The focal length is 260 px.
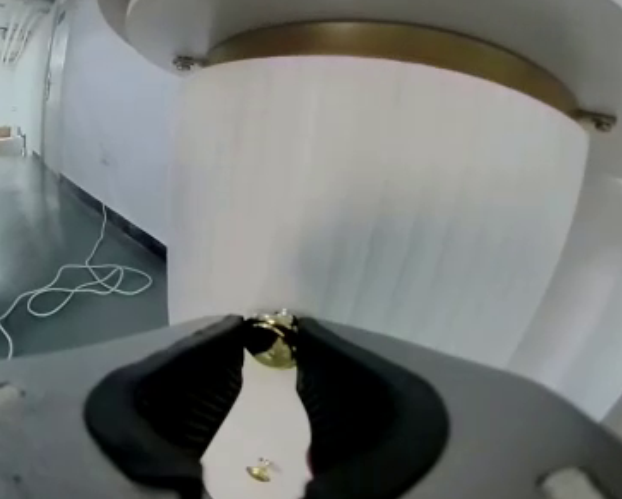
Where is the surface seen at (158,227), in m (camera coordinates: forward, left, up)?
(1.082, 0.710, 0.083)

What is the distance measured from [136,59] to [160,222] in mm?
842

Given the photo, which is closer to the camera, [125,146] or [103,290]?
[103,290]

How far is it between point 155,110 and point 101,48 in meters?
0.886

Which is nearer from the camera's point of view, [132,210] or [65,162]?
[132,210]

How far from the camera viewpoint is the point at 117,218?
1.244 metres

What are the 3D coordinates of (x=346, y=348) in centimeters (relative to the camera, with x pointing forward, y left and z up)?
(9.1, -1.3, -3.5)

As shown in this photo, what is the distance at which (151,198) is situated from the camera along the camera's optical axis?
1.048 metres

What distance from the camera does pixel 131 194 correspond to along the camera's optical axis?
1131 millimetres

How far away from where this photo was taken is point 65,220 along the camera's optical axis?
3.905 feet

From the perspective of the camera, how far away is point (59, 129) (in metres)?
1.558

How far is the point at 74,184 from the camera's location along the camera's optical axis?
1.530 m

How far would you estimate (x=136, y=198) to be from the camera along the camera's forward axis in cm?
111.3

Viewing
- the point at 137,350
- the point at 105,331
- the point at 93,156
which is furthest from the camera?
the point at 93,156

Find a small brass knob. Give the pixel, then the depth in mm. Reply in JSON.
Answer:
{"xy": [271, 343], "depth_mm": 111}

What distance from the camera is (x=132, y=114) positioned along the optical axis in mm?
970

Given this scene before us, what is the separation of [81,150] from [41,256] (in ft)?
3.264

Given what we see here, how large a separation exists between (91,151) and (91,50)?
74.8 centimetres

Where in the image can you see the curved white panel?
(391,215)
